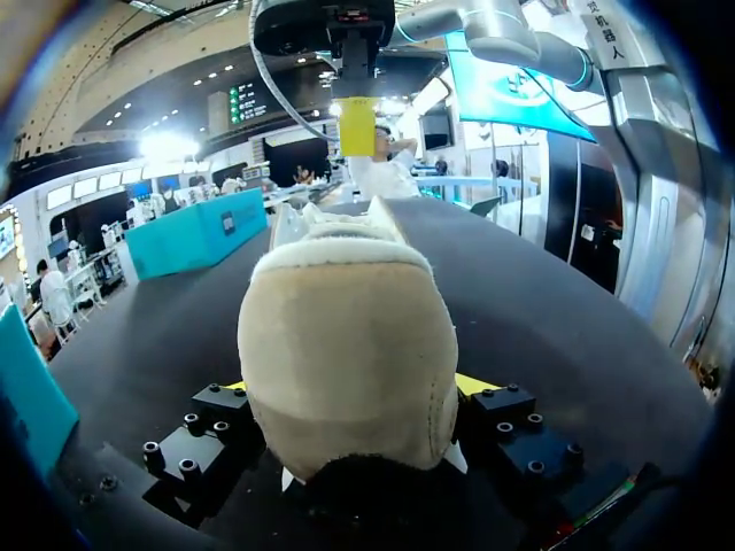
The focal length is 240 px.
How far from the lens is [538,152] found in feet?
6.860

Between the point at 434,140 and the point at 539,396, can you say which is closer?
the point at 539,396

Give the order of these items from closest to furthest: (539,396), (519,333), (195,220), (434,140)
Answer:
(539,396) → (519,333) → (195,220) → (434,140)

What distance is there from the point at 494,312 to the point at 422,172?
5.293 meters

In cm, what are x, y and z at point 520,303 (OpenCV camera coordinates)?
(16.7, 2.4, 22.2)

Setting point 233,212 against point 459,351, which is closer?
point 459,351

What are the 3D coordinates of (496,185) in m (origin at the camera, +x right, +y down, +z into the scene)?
(0.892, -0.651, 1.386)

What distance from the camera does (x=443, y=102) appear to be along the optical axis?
434.4 centimetres

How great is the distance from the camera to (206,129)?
420.0 cm

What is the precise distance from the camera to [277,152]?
493.0 cm

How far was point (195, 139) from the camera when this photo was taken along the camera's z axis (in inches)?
163.87

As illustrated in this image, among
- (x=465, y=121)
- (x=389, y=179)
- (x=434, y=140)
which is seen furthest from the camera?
(x=434, y=140)

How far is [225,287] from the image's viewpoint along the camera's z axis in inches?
13.33

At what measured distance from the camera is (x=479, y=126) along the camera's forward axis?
336.6 centimetres

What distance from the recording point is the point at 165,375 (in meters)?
0.162

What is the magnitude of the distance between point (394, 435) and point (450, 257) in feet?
1.081

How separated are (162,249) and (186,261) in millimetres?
81

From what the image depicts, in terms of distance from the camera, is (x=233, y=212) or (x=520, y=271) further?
(x=233, y=212)

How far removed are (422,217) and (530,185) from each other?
2216 millimetres

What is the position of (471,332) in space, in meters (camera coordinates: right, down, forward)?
(0.093, 0.045, 0.196)

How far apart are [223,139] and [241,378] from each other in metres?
6.637

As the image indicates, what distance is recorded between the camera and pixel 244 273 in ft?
1.249

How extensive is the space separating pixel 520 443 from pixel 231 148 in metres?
6.692
